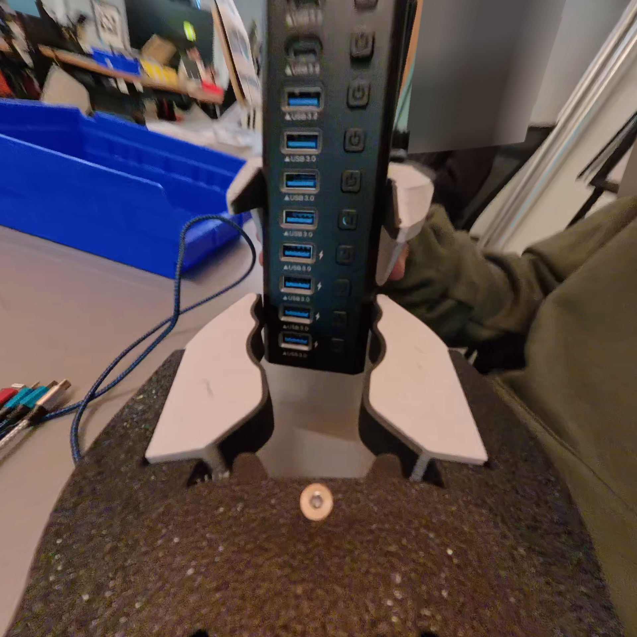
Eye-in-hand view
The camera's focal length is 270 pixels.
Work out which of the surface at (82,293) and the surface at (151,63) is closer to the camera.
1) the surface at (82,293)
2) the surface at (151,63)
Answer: 1
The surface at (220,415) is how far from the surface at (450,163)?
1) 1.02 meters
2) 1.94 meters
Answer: 1
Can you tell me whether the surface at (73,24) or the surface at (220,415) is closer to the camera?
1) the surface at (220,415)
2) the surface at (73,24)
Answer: 1
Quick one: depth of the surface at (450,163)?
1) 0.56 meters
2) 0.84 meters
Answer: 2
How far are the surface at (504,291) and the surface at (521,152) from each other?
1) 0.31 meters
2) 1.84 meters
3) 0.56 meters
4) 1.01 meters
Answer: 4
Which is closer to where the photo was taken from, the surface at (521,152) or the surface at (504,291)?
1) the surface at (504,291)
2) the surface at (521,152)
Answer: 1
